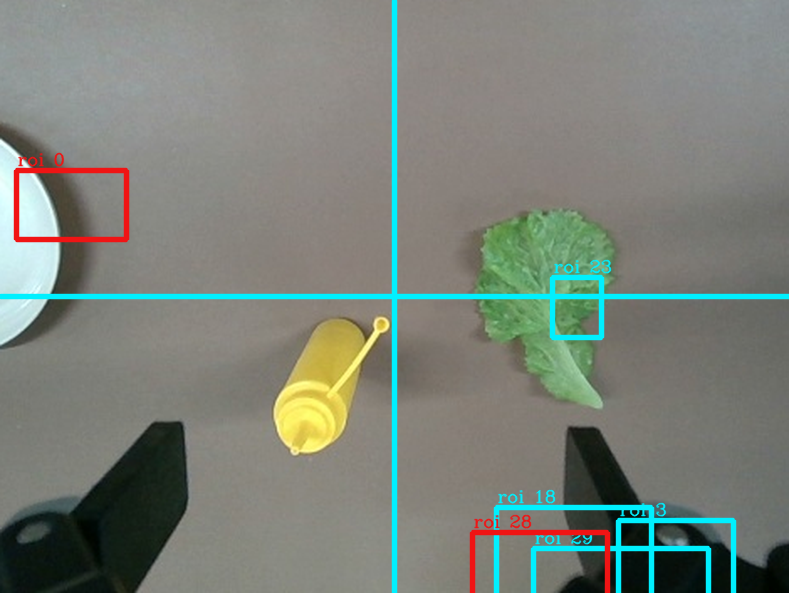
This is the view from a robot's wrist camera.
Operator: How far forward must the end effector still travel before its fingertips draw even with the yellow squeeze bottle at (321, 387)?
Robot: Approximately 250 millimeters
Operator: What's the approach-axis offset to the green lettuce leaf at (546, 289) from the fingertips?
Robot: Approximately 361 millimeters
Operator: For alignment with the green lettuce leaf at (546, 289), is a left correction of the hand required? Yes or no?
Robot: No
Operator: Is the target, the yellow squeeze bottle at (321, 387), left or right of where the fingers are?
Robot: Left
